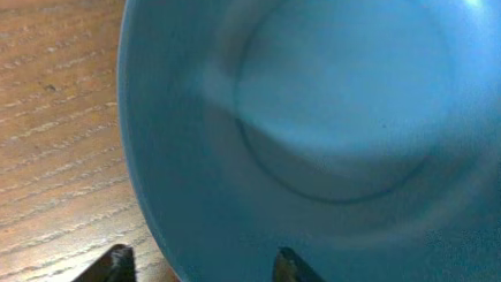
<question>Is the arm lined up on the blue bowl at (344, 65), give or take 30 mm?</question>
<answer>No.</answer>
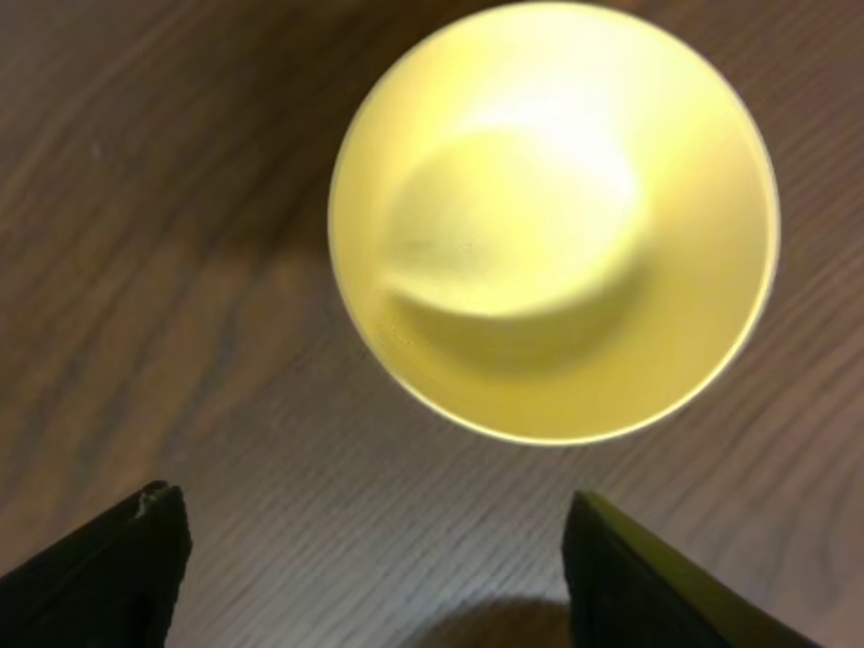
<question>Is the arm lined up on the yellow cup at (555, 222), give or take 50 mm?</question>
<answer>No.</answer>
